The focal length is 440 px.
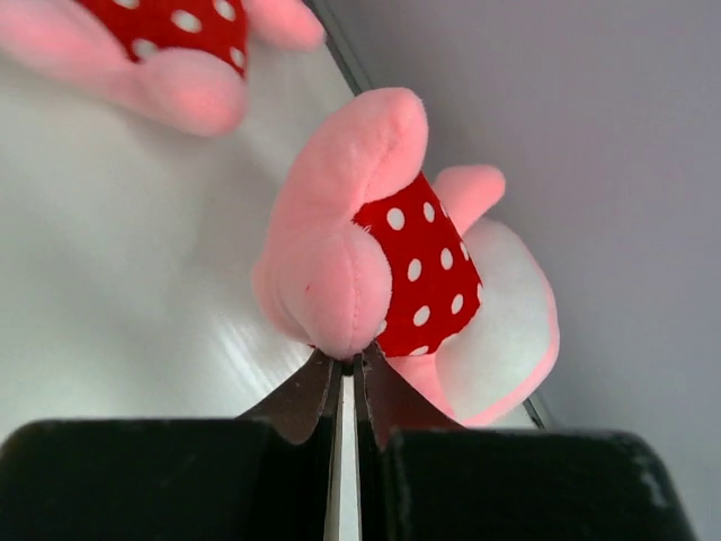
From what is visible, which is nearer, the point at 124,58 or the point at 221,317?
the point at 124,58

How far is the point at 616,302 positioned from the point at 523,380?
138 millimetres

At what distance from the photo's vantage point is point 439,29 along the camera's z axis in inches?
10.26

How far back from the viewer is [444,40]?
262 millimetres

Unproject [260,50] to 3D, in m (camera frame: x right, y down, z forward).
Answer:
(-0.058, -0.129, 0.253)

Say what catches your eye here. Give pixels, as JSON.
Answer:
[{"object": "pink toy", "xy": [377, 254]}]

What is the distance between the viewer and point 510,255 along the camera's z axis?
0.21 meters

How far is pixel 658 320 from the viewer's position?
27.6cm

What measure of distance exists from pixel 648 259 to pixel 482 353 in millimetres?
137

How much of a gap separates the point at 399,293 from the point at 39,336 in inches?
6.72

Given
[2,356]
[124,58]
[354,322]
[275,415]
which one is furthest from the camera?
[2,356]

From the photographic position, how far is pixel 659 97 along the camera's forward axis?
20.3cm

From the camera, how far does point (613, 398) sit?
350 mm

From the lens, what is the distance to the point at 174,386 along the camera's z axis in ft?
0.75

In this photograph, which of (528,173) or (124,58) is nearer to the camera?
(124,58)

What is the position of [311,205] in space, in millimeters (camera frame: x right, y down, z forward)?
(-15, -21, 133)

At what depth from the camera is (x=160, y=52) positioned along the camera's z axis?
171mm

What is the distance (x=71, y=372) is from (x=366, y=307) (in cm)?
17.2
